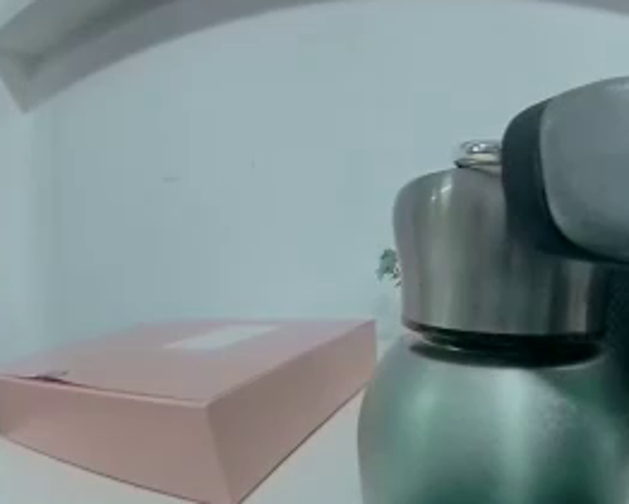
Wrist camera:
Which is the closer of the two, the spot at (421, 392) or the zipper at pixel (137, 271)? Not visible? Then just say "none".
none
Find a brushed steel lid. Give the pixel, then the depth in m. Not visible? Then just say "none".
(469, 272), 0.057 meters
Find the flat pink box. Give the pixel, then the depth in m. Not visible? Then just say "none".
(181, 397), 0.181 meters
